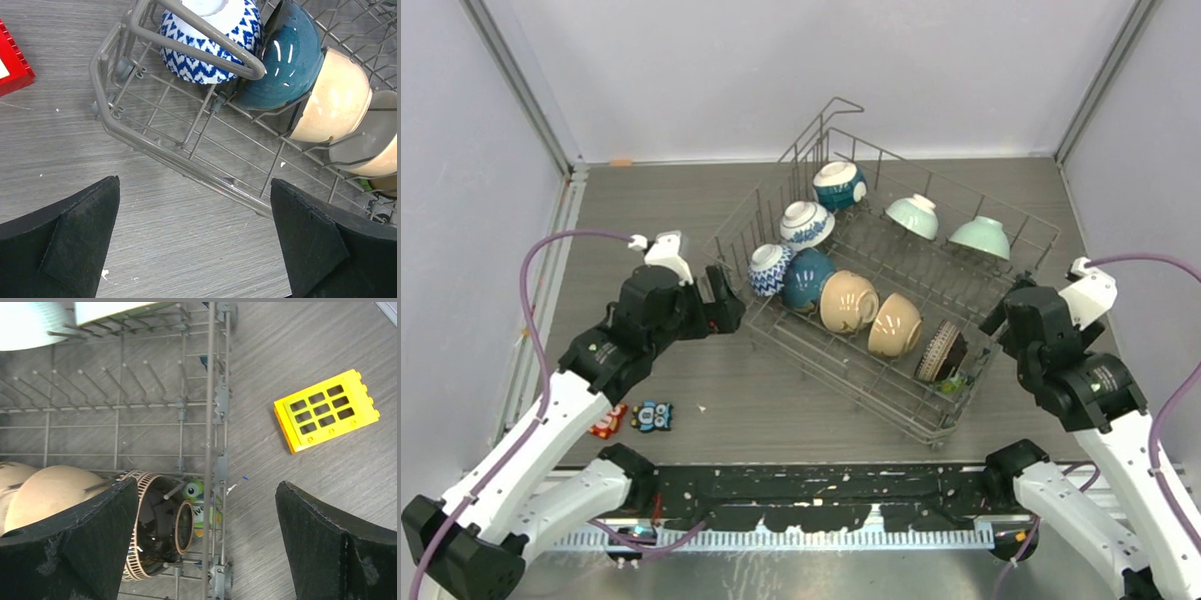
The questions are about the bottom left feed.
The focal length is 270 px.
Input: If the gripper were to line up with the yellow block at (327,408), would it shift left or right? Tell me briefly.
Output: Easy: right.
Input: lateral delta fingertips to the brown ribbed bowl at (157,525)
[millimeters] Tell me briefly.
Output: It's 44 mm to the left.
